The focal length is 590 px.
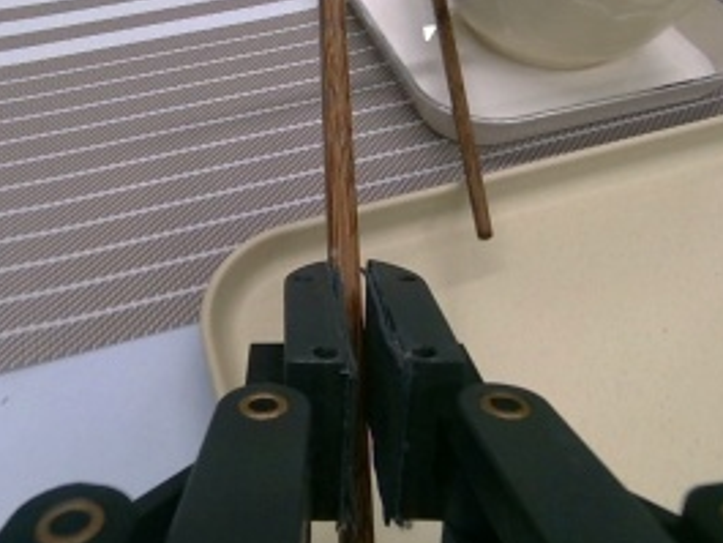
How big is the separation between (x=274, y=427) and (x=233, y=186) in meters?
0.163

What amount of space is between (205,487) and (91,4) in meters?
0.288

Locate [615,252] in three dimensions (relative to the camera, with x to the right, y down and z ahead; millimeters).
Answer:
(83, -6, 208)

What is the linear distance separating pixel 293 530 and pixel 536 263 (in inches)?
6.57

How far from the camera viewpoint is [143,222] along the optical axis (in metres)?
0.200

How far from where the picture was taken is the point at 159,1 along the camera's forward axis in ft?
0.911

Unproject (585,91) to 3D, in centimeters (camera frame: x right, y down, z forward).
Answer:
(9.1, -7.4, 25.6)

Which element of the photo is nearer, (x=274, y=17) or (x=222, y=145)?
(x=222, y=145)

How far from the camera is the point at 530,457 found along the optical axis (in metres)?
0.061

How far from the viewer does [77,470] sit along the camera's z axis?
0.495ft

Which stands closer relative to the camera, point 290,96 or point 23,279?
point 23,279

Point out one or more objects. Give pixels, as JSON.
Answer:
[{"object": "chopstick", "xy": [339, 143]}]

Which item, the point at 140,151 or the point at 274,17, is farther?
the point at 274,17

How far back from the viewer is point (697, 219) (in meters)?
0.220

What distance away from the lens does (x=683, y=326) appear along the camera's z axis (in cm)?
19.3

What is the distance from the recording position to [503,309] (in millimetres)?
190

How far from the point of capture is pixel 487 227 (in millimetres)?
184
